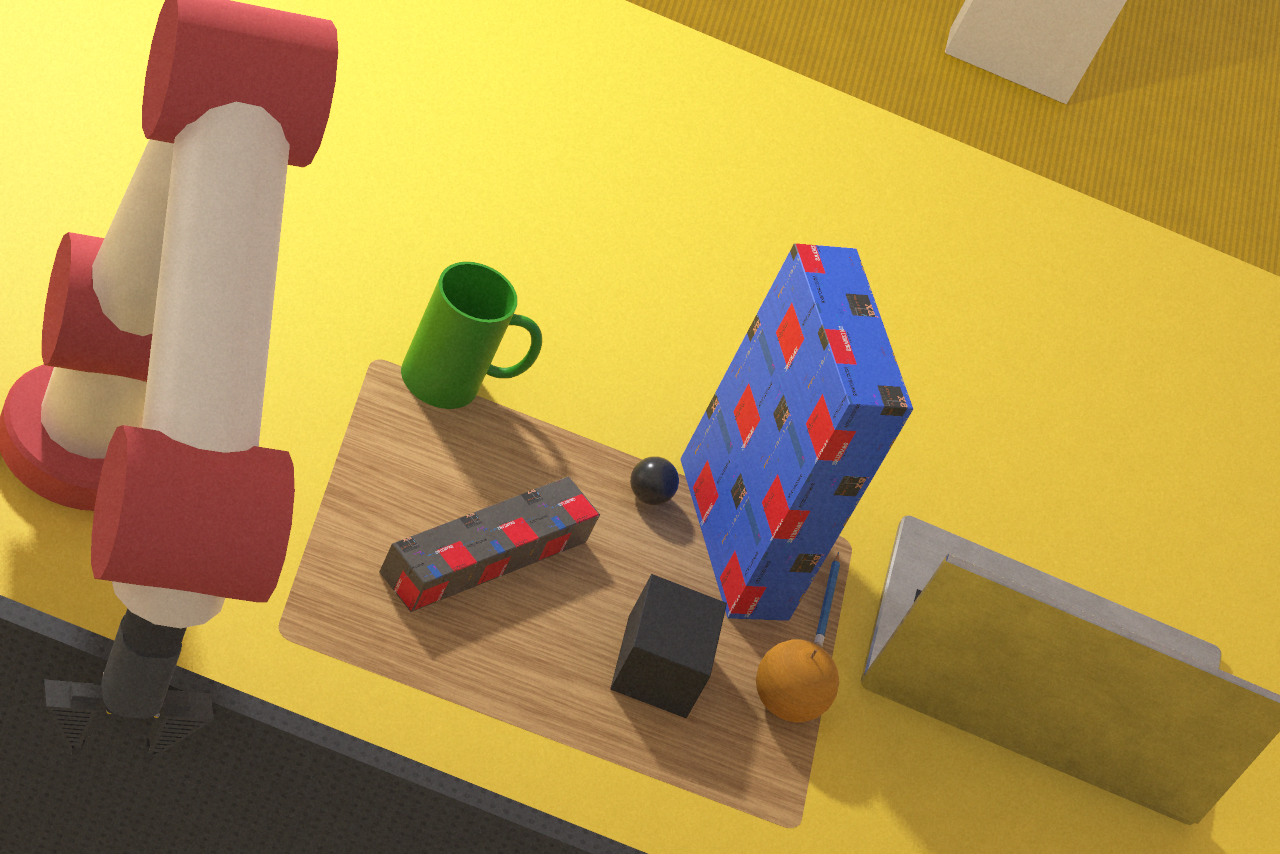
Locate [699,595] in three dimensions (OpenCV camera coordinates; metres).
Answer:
(0.050, 0.141, 2.974)

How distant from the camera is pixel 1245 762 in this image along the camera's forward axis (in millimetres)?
2986

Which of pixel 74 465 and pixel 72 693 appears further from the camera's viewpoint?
pixel 74 465

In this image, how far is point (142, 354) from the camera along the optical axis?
277.8cm

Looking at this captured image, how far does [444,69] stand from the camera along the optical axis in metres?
3.410

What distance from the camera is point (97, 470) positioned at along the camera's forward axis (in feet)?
9.425

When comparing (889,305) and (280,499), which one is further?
(889,305)

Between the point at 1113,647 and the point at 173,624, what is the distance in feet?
2.816

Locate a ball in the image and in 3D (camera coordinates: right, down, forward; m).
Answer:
(654, 480), at (0.013, 0.046, 3.081)

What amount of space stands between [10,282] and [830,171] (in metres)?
0.880

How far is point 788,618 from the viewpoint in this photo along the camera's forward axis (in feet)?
10.075

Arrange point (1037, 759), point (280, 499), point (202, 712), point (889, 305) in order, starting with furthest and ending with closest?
1. point (889, 305)
2. point (1037, 759)
3. point (202, 712)
4. point (280, 499)

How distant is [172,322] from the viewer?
2.434 metres

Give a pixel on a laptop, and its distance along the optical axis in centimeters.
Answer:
(1062, 675), 296.4 centimeters

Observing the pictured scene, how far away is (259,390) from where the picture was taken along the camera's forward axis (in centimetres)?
244.3

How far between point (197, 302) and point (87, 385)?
41.7 cm

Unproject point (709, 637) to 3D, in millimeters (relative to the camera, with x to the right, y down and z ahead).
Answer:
(58, 175, 2946)

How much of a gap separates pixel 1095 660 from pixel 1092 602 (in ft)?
0.886

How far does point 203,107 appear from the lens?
2.476 metres
